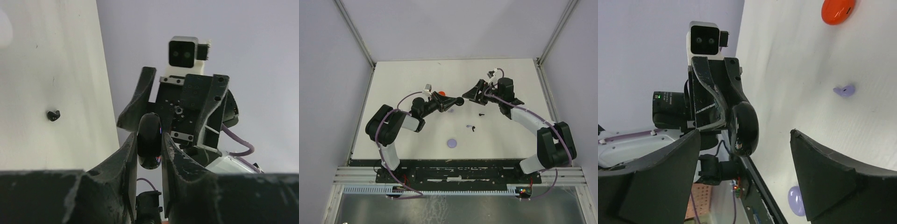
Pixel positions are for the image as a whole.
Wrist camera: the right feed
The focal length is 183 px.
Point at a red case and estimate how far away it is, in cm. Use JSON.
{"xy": [837, 10], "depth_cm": 25.0}
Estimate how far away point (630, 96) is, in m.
0.700
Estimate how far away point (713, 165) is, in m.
0.554
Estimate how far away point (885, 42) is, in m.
0.208
